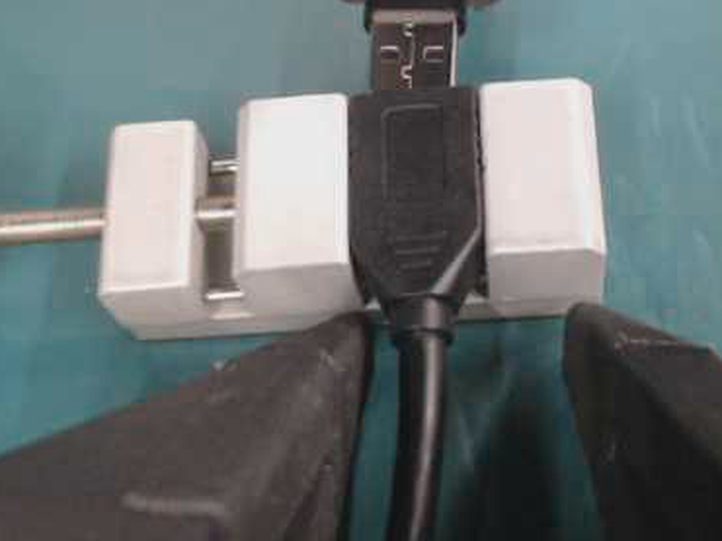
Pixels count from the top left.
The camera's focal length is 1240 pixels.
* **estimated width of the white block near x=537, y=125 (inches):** 0.5
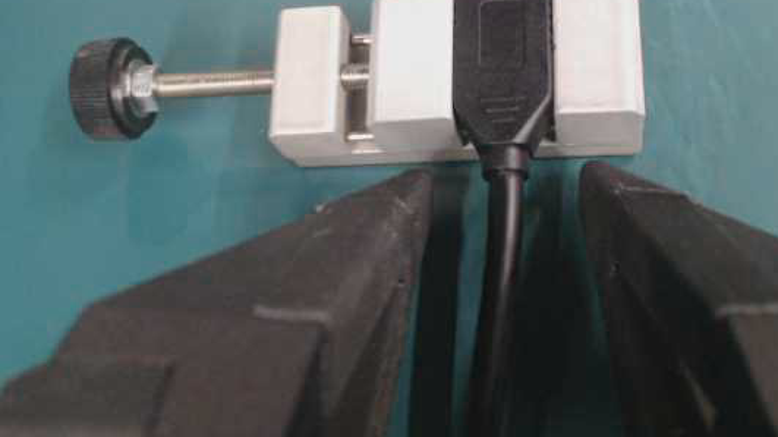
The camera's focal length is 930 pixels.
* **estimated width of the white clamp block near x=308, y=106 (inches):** 0.4
